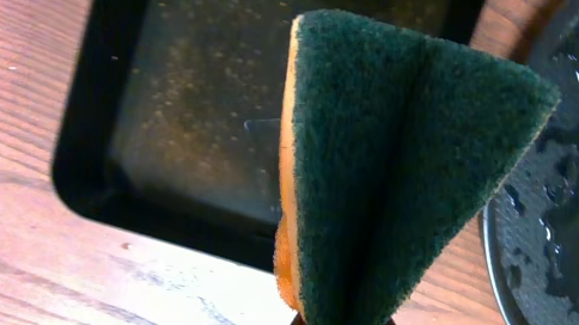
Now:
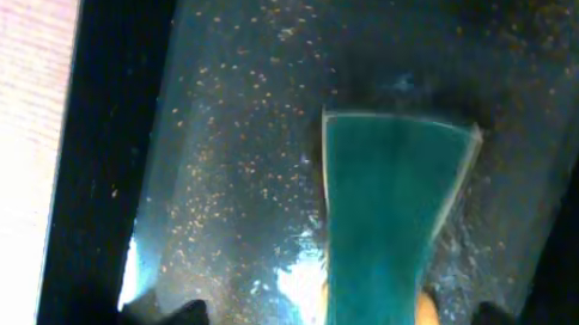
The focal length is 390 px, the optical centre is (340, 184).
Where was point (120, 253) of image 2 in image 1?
[110, 110]
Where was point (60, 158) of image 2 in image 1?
[89, 15]
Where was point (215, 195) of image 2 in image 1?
[190, 71]
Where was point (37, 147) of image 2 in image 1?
[35, 22]
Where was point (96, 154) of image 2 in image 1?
[108, 21]
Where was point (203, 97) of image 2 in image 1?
out of view
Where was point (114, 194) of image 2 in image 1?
[114, 58]
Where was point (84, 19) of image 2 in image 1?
out of view
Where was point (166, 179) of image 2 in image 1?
[151, 56]
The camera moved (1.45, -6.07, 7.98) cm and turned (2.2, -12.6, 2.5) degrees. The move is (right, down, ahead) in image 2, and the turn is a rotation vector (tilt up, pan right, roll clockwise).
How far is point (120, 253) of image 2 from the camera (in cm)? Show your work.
Same point in image 1: (110, 110)
Lens distortion: small
Without the rotation = (110, 110) rotated by (-2.2, 12.6, -2.5) degrees = (212, 139)
Parallax in y = 139 - 253 = -114 px
Pixels from centre = 139 - 184 = -45 px
Depth = (focal length * move down - pixels from centre * move ahead) / parallax = (390 * (-6.07) - (-45) * 7.98) / (-114) = (-2367.3 - (-359.1)) / (-114) = -2008.2 / (-114) = 17.6 cm
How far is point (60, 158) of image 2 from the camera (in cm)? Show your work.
Same point in image 1: (89, 15)
Lens distortion: small
Without the rotation = (89, 15) rotated by (-2.2, 12.6, -2.5) degrees = (194, 57)
Parallax in x = 194 - 60 = 134 px
Pixels from centre = 194 - 340 = -146 px
Depth = (focal length * move right - pixels from centre * move ahead) / parallax = (390 * 1.45 - (-146) * 7.98) / 134 = (565.5 - (-1165.08)) / 134 = 1730.58 / 134 = 12.9 cm
